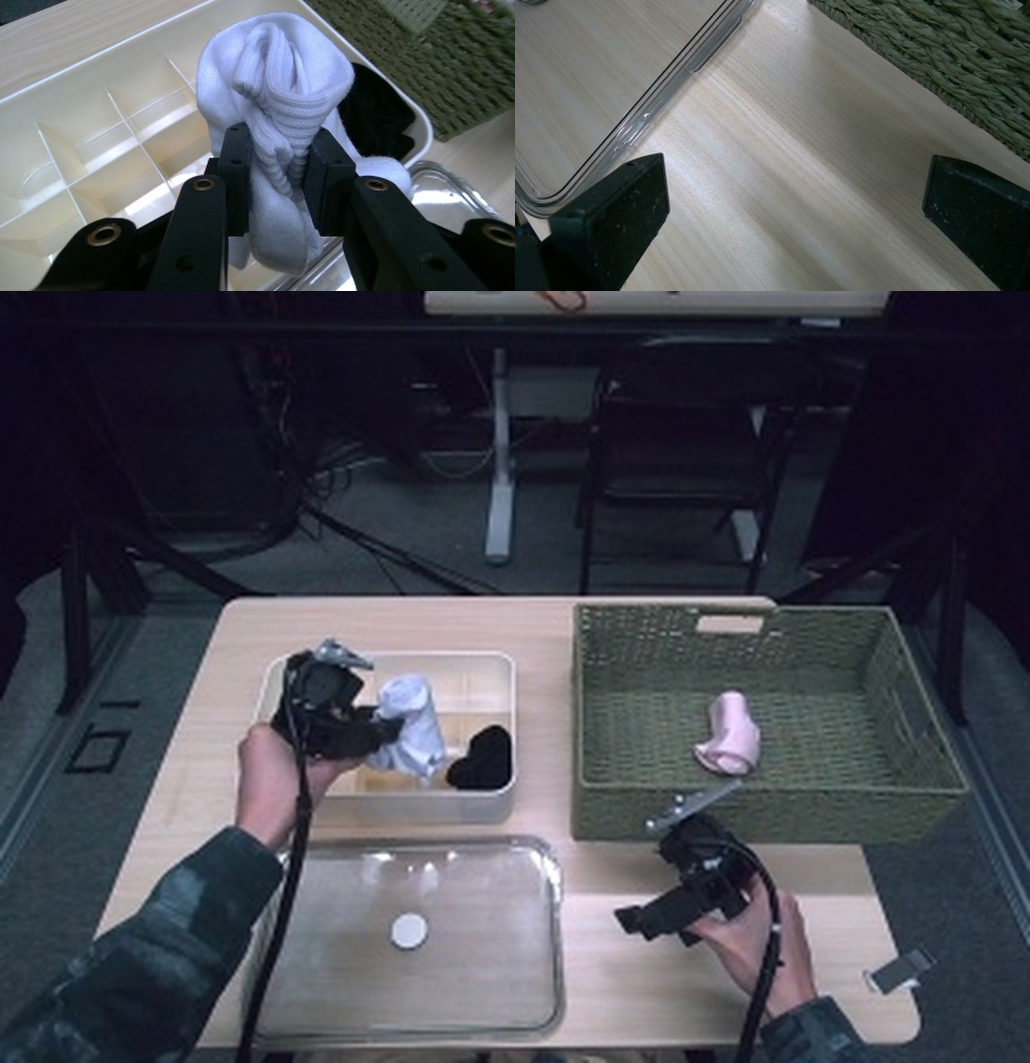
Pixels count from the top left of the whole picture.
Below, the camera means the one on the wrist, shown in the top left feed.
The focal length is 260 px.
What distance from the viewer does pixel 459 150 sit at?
26.1cm

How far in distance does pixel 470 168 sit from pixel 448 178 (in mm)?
28

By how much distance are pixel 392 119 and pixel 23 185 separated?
306 mm

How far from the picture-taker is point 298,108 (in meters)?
0.083

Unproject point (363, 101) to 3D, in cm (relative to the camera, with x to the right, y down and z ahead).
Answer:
(7.8, -3.3, 19.3)

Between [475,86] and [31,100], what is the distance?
0.337 meters

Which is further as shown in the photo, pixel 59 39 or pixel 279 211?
pixel 59 39

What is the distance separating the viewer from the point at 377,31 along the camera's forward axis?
25.7cm

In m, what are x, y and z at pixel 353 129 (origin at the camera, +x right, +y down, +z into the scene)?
(0.067, -0.012, 0.186)

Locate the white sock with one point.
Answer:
[276, 91]

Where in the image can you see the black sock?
[375,119]

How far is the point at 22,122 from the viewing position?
19.6cm

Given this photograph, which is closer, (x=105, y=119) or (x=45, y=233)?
(x=45, y=233)

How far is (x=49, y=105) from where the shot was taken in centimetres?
20.0

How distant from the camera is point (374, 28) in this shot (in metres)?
0.257

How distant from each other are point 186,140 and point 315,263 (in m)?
0.153

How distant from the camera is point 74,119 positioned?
22.3 centimetres

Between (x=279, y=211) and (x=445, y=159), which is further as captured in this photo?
(x=445, y=159)

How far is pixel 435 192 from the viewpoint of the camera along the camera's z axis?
0.800 feet
